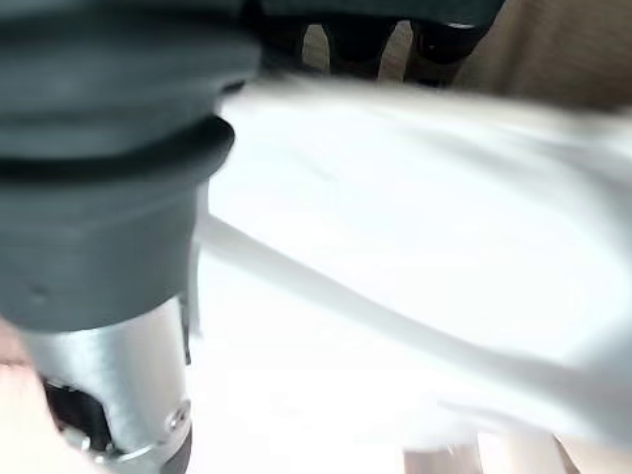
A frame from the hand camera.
Need the camera-distance difference: the spot at [166, 381] minus the spot at [119, 5]. -> approximately 0.039 metres
Let me know the depth of the spot at [81, 266]. -> approximately 0.064 metres
depth from camera for the spot at [151, 316] -> approximately 0.076 metres
How far does the spot at [81, 266] sit from the spot at [216, 170]? -> approximately 0.026 metres
